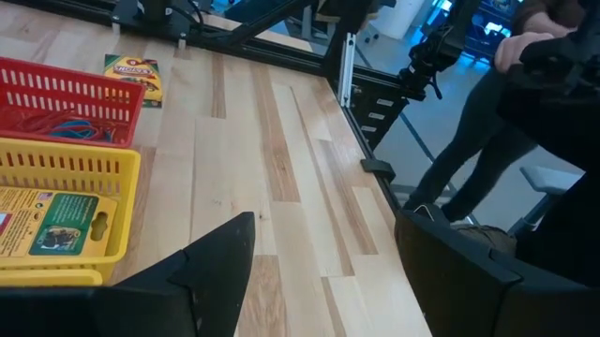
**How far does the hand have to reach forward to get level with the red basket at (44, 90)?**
0.242 meters

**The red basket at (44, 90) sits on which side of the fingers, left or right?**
Left

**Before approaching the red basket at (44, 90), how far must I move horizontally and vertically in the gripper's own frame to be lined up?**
0.294 meters left, then 0.027 meters up

